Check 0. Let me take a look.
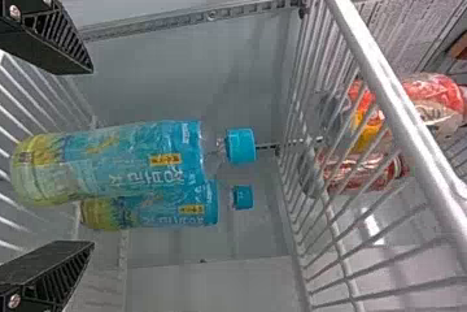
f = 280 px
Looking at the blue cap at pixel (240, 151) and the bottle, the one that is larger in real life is the bottle.
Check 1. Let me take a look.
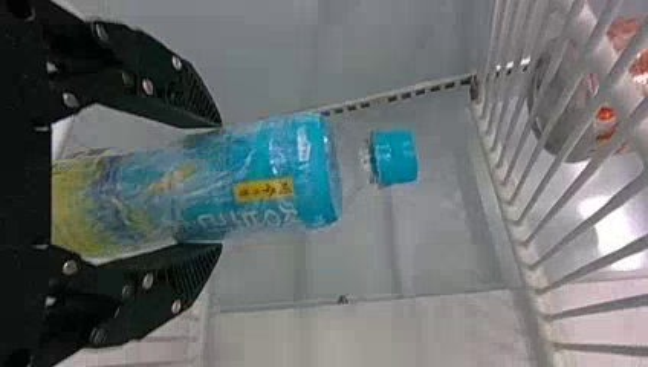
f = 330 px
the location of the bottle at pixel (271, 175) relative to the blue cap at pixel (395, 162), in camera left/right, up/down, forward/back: 5.6 cm left, 0.5 cm down and 0.2 cm forward
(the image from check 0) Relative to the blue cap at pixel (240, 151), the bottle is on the left in the image.
